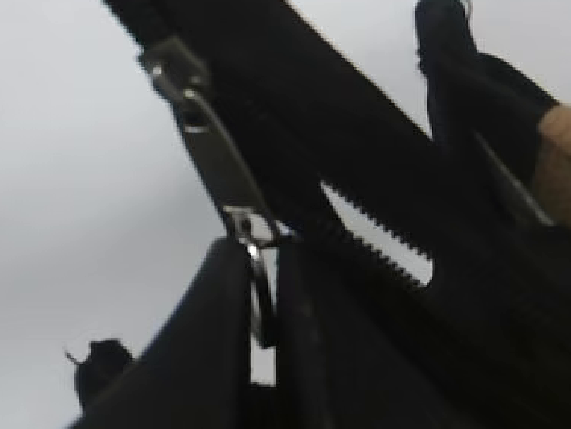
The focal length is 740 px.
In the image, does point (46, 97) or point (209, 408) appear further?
point (46, 97)

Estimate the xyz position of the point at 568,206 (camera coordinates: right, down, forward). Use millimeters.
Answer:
(45, -1, 120)

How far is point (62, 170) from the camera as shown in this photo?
38.1cm

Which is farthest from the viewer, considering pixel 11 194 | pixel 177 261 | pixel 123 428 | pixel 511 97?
pixel 11 194

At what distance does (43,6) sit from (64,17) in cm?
2.1

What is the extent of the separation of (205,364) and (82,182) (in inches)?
12.05

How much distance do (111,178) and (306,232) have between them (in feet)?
0.858

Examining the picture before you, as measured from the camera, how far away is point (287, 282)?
102 mm

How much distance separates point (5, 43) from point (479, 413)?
393mm

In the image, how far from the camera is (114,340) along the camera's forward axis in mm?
331

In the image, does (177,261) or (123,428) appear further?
(177,261)

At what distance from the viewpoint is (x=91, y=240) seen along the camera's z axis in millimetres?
357

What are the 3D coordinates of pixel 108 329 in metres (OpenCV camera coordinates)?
(-0.078, 0.051, 0.334)

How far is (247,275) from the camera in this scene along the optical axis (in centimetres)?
10.4

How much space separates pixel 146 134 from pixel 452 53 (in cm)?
26.6

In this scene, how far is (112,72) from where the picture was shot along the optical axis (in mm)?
396

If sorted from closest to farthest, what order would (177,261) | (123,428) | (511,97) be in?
1. (123,428)
2. (511,97)
3. (177,261)

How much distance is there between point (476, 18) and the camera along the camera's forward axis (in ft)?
1.077

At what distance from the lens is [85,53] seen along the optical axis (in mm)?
409

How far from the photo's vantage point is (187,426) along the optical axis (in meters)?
0.072

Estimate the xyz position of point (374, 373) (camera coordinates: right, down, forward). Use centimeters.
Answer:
(1.0, 1.7, 8.2)

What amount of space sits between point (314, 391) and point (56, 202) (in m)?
0.319

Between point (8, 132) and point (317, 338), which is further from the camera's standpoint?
point (8, 132)
